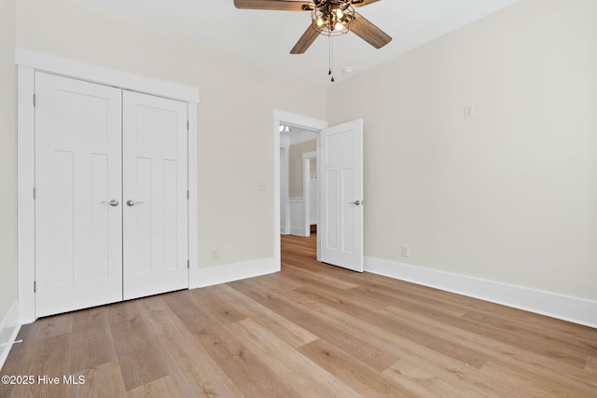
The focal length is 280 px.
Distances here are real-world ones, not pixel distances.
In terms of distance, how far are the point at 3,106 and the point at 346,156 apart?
10.6 feet

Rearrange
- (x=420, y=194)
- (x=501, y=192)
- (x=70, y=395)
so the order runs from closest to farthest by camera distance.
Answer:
1. (x=70, y=395)
2. (x=501, y=192)
3. (x=420, y=194)

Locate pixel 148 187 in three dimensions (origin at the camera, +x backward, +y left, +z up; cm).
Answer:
(-275, 145, 11)

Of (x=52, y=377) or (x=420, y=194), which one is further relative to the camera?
(x=420, y=194)

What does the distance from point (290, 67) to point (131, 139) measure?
210 cm

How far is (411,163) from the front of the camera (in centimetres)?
328

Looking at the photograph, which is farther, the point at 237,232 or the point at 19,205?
the point at 237,232

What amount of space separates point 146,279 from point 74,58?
6.70 feet

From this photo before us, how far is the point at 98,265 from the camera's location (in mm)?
2486

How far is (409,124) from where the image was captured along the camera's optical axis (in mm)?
3281

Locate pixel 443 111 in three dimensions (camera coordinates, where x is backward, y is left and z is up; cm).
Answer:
(-299, -153, 93)

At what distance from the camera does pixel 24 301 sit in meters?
2.17

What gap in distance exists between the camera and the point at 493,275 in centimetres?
263

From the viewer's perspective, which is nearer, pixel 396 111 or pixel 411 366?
pixel 411 366

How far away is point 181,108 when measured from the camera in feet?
9.64

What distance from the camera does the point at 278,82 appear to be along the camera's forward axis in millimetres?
3723

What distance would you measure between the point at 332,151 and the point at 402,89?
1175 mm

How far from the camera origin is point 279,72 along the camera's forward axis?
3.73 meters

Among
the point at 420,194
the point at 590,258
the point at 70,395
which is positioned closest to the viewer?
the point at 70,395

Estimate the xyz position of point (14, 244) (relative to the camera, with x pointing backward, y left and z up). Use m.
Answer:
(-2.07, 2.08, -0.34)

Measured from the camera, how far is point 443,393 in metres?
1.38

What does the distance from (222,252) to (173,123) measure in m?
1.47

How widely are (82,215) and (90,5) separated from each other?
183 cm
